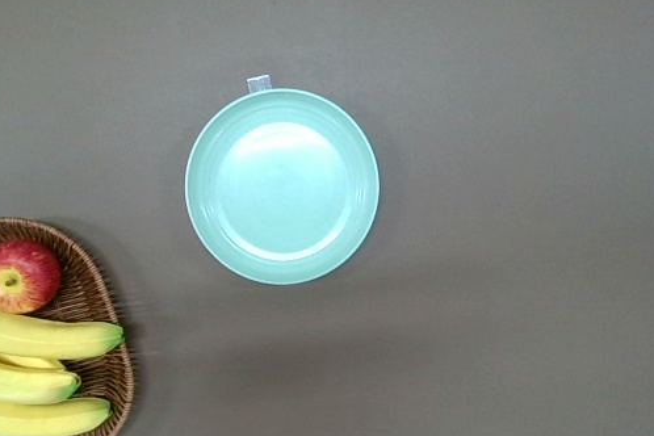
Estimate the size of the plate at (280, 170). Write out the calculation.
Real span ≈ 19.9 cm
Edge pixels: (282, 88), (282, 284)
Span in pixels = 284 − 88 = 196 px
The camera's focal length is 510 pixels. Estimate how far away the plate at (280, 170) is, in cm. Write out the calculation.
Distance = focal length × real span / span in pixels = 510 × 19.9 / 196 = 51.8 cm
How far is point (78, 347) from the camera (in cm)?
52.4
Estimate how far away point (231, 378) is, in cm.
57.9
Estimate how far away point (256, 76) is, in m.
0.521
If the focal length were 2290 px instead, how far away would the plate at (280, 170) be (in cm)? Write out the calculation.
Distance = focal length × real span / span in pixels = 2290 × 19.9 / 196 = 232.5 cm
